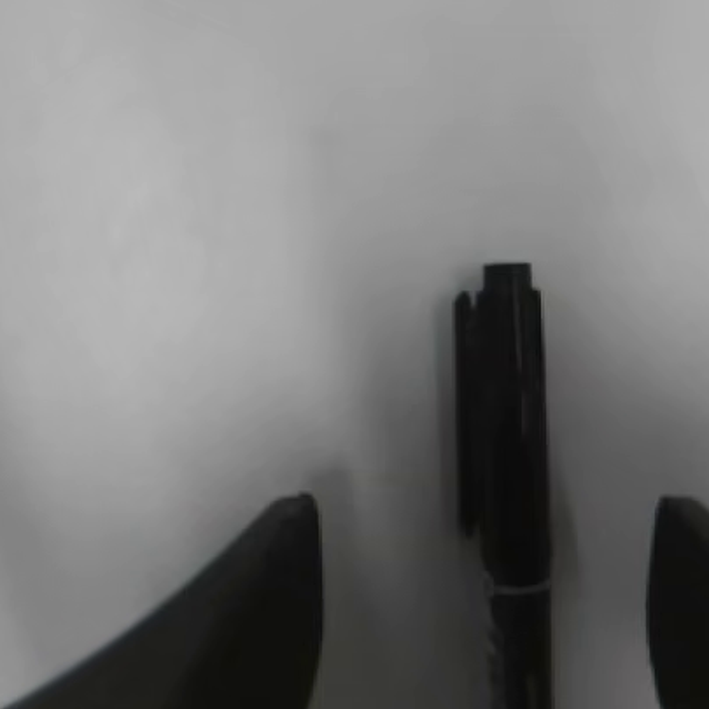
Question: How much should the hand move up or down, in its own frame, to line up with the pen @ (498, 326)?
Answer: Up: 3.0 cm

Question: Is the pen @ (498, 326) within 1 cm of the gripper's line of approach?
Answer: Nope

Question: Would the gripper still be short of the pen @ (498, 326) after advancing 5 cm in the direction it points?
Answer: Nope

